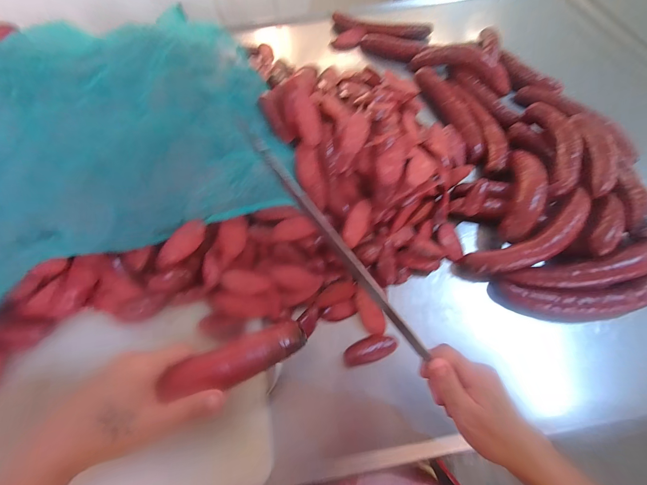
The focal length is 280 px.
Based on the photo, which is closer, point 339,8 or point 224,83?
point 224,83

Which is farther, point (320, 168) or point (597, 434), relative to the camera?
point (597, 434)

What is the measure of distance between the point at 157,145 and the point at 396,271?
1.337ft

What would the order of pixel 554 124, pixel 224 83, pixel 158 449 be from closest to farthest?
pixel 158 449 → pixel 224 83 → pixel 554 124

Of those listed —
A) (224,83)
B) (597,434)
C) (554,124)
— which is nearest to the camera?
(224,83)

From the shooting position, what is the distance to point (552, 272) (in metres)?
0.43

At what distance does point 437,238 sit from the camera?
1.598 ft

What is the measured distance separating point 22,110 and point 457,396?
0.64 metres

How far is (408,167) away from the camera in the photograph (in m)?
0.44

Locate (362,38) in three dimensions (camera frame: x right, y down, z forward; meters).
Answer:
(0.105, -0.548, 0.753)

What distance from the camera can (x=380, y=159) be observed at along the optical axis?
43.0 centimetres

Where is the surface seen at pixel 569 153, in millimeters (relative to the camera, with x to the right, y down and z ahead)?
(432, -156, 492)

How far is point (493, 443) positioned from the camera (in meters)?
0.23

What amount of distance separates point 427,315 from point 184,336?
1.262 ft

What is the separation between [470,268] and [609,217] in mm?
212

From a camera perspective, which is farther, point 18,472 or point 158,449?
point 158,449

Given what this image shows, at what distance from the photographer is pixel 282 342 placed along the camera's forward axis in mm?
294

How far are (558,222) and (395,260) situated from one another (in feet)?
0.87

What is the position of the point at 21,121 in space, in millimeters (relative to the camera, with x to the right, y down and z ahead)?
(-421, -170, 391)

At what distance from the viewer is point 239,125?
1.407 ft

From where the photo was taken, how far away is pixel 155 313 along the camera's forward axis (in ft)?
1.42

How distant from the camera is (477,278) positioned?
0.46m

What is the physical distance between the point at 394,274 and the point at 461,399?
22.2 cm
